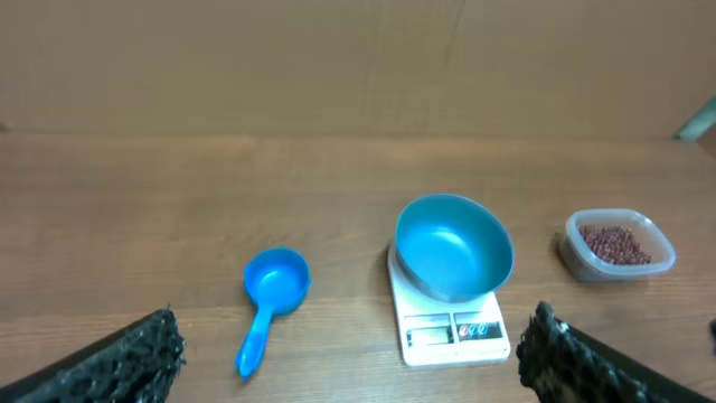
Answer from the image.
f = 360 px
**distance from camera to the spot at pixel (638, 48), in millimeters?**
The spot at pixel (638, 48) sits about 711 millimeters away.

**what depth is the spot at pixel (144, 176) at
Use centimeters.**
It's 64.4 centimeters away.

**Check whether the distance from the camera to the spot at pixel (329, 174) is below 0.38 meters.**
no

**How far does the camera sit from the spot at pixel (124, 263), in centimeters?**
I'd estimate 53.4 centimeters.

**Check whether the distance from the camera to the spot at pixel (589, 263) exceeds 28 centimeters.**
yes

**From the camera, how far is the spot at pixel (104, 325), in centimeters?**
The spot at pixel (104, 325) sits about 47.6 centimeters away.

